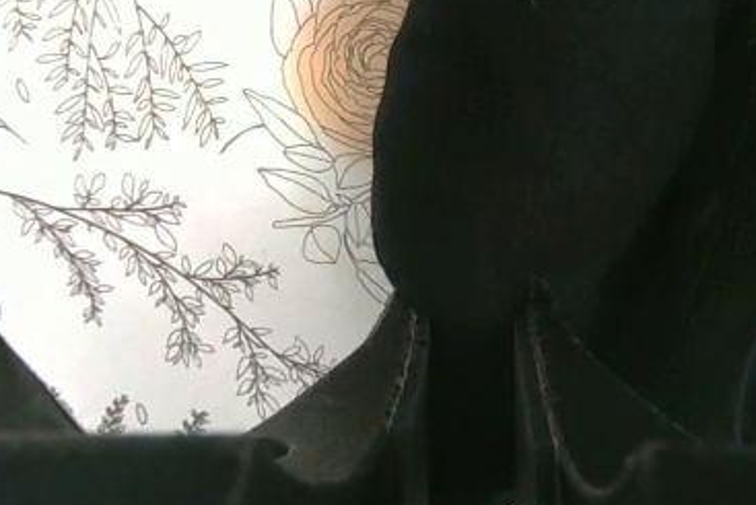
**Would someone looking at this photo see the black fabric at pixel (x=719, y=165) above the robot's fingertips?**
yes

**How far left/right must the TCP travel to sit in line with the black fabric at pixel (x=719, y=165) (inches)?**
1.5 inches right

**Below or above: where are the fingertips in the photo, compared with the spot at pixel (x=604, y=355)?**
above

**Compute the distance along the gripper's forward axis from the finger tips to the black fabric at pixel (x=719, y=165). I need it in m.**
0.005 meters

